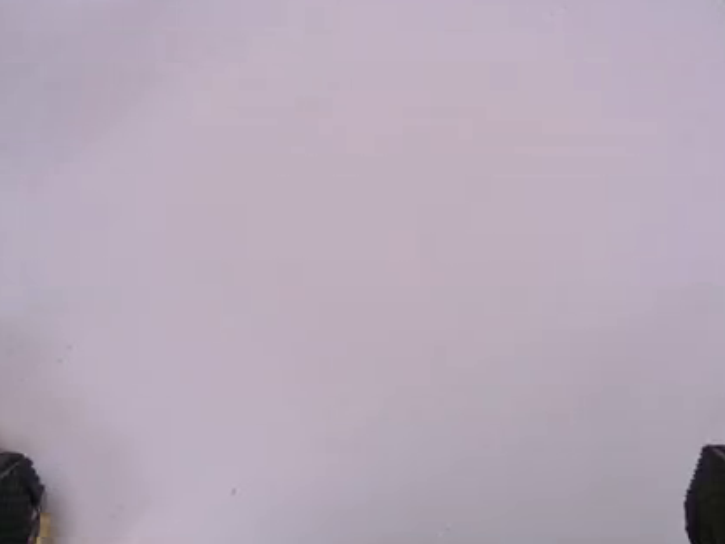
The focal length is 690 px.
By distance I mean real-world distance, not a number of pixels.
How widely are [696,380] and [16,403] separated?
22.4 centimetres

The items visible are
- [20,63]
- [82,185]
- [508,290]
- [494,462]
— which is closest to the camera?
[494,462]

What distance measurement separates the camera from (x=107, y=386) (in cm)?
23.0

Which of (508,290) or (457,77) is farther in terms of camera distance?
(457,77)

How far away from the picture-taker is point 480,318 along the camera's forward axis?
234 mm

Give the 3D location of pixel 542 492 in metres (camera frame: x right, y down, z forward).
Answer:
(0.055, 0.067, 0.211)

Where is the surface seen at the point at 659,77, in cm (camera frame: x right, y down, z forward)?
(12.0, -7.8, 27.1)

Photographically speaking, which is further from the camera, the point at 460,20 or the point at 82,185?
the point at 460,20

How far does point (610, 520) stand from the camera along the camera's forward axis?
0.681 ft

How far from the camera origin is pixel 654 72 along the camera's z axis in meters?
0.272

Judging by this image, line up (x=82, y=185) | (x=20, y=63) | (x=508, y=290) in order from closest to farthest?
(x=508, y=290), (x=82, y=185), (x=20, y=63)

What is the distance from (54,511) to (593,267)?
19.4 centimetres

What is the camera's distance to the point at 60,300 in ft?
0.796

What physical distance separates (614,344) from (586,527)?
0.059 metres

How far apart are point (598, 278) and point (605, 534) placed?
3.26 inches

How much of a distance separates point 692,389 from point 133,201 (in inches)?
8.14

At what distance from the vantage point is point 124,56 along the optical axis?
284 mm

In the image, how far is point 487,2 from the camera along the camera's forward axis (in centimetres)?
29.0

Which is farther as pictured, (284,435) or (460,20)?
(460,20)

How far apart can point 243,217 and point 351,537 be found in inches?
4.59

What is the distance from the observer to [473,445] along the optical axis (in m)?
0.218

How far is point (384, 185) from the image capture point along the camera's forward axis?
256 millimetres

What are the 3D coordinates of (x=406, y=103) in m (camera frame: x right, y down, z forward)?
(0.018, -0.067, 0.270)
